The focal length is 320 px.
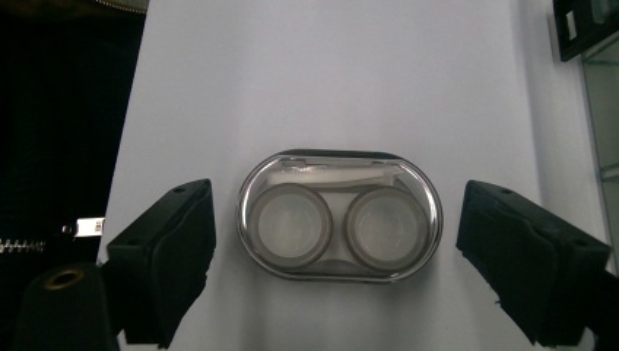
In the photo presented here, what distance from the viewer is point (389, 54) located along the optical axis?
130 mm

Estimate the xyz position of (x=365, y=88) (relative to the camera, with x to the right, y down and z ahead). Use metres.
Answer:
(0.023, -0.035, 0.127)

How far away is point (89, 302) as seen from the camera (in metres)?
0.05

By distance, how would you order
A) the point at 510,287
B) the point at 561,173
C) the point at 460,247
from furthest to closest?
the point at 561,173 → the point at 460,247 → the point at 510,287

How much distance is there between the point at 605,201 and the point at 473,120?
53 millimetres

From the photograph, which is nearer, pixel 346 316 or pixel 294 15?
pixel 346 316

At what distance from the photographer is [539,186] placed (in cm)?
11.8

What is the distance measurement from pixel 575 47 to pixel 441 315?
4.34 inches

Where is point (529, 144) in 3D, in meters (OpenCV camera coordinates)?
(0.085, -0.012, 0.121)

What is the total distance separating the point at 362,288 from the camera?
11.0 cm

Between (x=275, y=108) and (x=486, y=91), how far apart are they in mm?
85

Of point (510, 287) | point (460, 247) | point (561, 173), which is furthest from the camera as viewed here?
point (561, 173)

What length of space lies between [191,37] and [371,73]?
7.6 centimetres

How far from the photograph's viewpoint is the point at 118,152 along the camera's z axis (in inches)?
4.76

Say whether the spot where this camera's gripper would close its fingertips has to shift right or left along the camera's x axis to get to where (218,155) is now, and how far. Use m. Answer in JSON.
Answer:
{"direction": "left", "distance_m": 0.043}

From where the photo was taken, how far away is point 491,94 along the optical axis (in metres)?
0.13

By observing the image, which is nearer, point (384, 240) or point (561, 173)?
point (384, 240)

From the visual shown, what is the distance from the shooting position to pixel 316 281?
103 mm

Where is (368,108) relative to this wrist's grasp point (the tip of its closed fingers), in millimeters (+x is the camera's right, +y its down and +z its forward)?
(15, -33, 12)

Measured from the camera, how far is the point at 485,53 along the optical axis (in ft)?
0.43

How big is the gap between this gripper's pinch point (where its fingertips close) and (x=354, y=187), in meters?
0.01

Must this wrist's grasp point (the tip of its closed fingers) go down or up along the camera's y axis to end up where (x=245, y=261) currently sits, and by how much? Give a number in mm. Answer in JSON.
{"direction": "down", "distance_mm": 24}

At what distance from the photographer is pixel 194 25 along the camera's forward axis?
0.439 ft

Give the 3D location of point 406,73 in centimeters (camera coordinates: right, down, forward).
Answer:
(3.9, -4.1, 12.8)

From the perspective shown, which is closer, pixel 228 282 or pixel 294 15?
pixel 228 282

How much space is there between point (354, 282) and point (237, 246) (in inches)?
1.70

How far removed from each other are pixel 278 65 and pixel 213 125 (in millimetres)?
36
